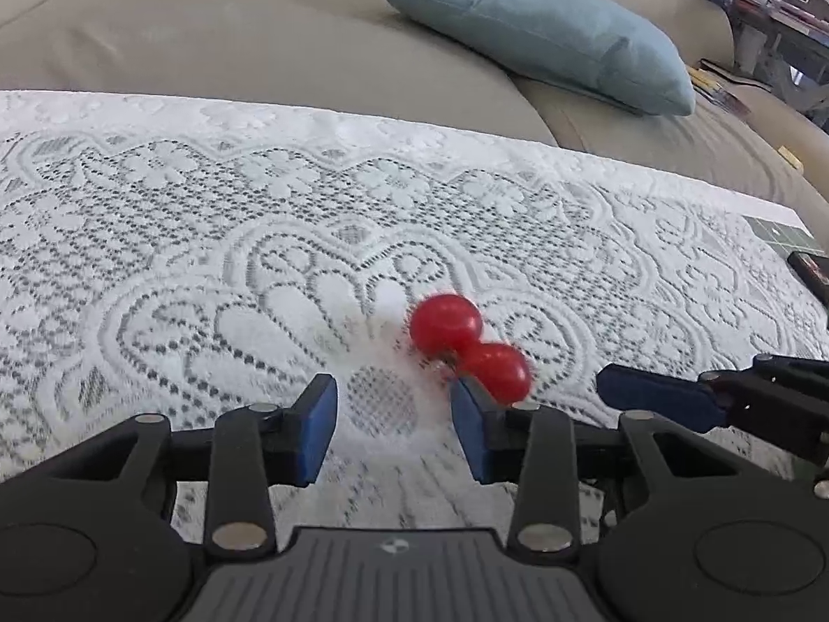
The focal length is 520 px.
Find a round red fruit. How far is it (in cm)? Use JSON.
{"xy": [447, 323], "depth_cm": 21.4}
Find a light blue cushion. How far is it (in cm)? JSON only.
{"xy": [556, 32], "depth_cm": 60.5}
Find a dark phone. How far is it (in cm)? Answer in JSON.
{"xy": [827, 278], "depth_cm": 40.3}
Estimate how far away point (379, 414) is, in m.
0.196
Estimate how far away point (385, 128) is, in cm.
41.1
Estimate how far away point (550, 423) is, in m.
0.094
